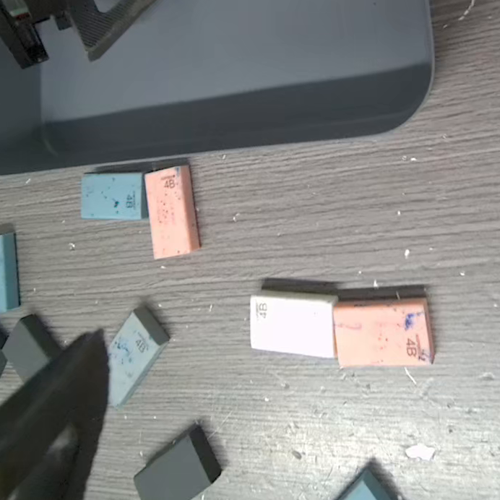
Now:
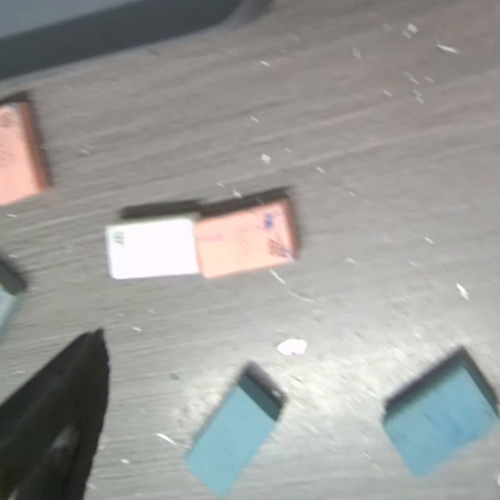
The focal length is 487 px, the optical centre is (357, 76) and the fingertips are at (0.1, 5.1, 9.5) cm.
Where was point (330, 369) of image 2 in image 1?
[459, 486]
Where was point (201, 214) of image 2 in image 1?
[340, 300]
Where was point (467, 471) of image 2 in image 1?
out of view
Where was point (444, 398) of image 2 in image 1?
out of view
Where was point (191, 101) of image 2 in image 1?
[337, 186]
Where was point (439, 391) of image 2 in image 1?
out of view
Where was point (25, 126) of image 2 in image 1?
[185, 188]
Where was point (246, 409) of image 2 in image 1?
out of view
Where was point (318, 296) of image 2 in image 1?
[452, 405]
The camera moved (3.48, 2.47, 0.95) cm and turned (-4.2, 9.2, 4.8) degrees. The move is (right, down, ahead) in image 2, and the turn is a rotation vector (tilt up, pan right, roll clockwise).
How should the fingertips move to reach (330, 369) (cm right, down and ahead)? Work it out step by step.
Same point in image 1: (459, 486)
Lens distortion: small
With the camera's turn undone = (459, 486) rotated by (4.2, -9.2, -4.8) degrees = (406, 414)
Parallax in x = 406 - 330 = 76 px
Pixels from centre = 406 - 357 = 49 px
Depth = (focal length · move right - pixels from centre · move ahead) / parallax = (487 · 3.48 - 49 · 0.95) / 76 = (1694.76 - 46.55) / 76 = 1648.21 / 76 = 21.7 cm
Right of the camera ≈ -1.2 cm
Down from the camera ≈ 12.2 cm
From the fingertips = (right, down, depth) - fingertips = (-1.2, 12.2, 21.7) - (0.1, 5.1, 9.5) = (-1.3, 7.1, 12.2) cm
Would the fingertips close on that exact spot? no
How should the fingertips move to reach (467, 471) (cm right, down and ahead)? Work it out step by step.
Same point in image 1: out of view, so can't triangulate
Depth by eye ≈ 20.7 cm
Right of the camera ≈ 4.7 cm
Down from the camera ≈ 15.7 cm
From the fingertips = (right, down, depth) - fingertips = (4.7, 15.7, 20.7) - (0.1, 5.1, 9.5) = (4.6, 10.6, 11.2) cm
Would the fingertips close on that exact spot? no
